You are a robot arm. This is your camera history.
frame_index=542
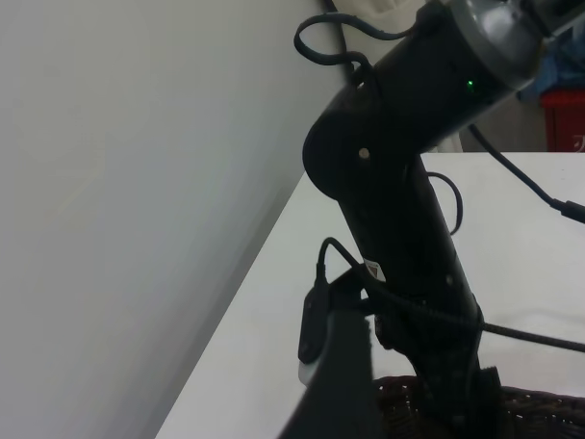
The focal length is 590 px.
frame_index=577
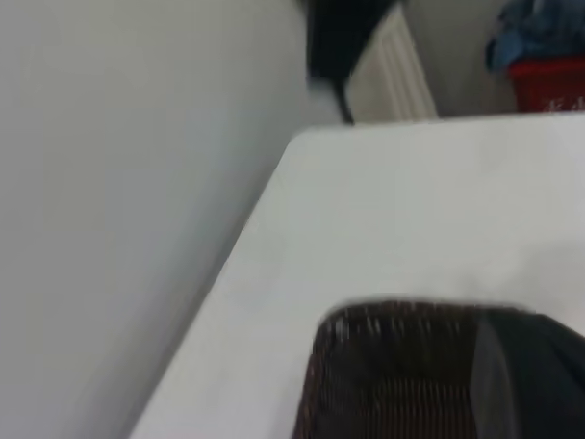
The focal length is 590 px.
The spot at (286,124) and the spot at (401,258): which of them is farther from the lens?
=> spot at (286,124)
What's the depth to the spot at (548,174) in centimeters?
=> 78.0
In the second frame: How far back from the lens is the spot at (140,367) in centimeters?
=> 81.4
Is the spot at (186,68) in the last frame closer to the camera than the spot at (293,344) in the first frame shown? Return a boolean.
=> false
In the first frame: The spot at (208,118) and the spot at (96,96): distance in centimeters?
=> 20.7
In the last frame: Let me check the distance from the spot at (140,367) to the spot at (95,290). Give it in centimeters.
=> 14.5
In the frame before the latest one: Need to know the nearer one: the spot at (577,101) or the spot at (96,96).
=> spot at (96,96)
